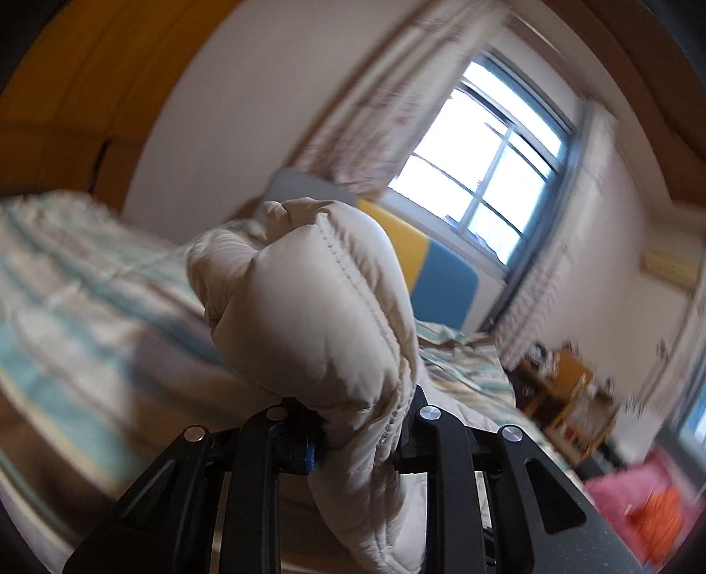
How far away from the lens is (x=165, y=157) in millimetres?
1142

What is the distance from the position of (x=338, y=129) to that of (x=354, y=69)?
1.469ft

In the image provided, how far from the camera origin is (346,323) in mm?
65

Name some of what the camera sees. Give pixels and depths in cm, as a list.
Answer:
- wooden shelf (569, 397): 135.1 cm

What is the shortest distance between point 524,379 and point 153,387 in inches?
77.73

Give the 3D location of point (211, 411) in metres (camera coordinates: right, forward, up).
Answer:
(-0.150, 0.242, -0.122)

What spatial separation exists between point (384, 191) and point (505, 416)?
1072 mm

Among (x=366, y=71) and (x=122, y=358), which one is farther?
(x=366, y=71)

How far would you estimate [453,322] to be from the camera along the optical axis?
4.258 feet

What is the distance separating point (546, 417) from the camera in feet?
4.572

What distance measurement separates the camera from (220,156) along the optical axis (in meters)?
1.190

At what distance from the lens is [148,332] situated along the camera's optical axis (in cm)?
27.9

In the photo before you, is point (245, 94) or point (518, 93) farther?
point (518, 93)

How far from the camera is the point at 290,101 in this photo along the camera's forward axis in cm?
113.1

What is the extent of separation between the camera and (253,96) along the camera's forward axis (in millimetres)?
1098

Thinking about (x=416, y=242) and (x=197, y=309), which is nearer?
(x=197, y=309)

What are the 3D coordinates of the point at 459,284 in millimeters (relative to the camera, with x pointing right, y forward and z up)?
(524, 1287, 60)

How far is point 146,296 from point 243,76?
1428mm
